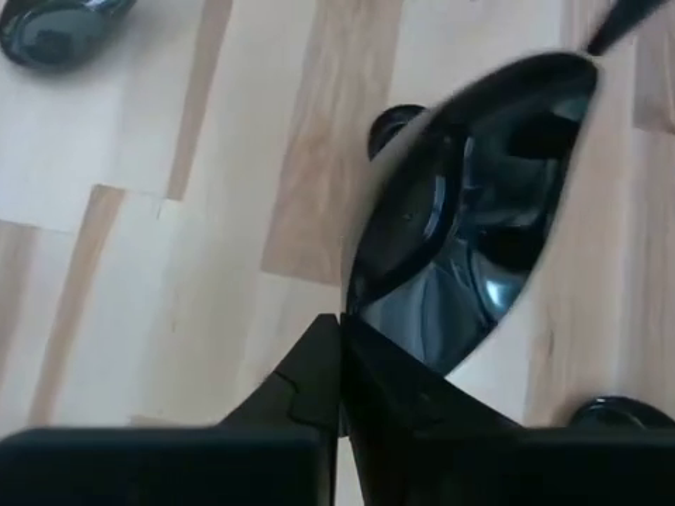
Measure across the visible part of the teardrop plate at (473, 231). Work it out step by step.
Physical size ~ 4.0 cm
Opposite edges: (393, 166), (548, 230)
Size in pixels = sqrt((548 - 393)**2 + (230 - 166)**2) = 168 px
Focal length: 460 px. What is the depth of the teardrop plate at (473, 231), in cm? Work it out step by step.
Distance = focal length * physical size / size in pixels = 460 * 4.0 / 168 = 11.0 cm
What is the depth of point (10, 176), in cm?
21.8
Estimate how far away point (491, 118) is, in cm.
9.4
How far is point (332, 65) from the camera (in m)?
0.237
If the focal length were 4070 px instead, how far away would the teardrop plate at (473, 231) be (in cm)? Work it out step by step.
Distance = focal length * physical size / size in pixels = 4070 * 4.0 / 168 = 96.9 cm
